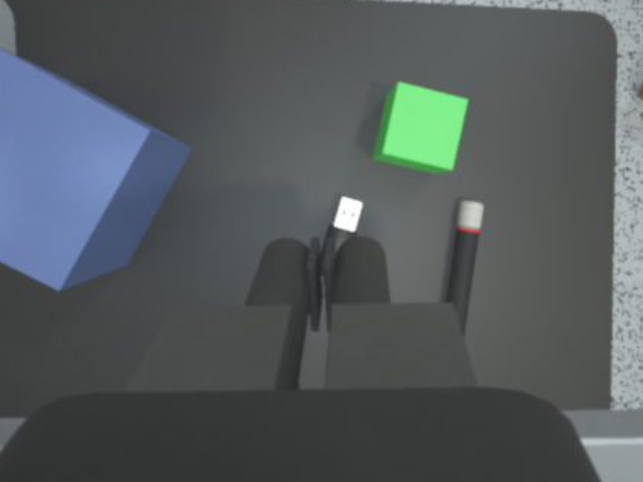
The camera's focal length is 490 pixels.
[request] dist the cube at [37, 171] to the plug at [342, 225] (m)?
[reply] 0.102 metres
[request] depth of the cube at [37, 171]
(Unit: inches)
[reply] 5.6 inches
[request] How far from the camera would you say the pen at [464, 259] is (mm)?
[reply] 194 millimetres
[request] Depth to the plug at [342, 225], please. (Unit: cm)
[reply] 19.1 centimetres
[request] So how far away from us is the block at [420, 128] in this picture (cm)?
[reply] 17.1 centimetres
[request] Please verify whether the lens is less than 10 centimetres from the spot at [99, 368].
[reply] no
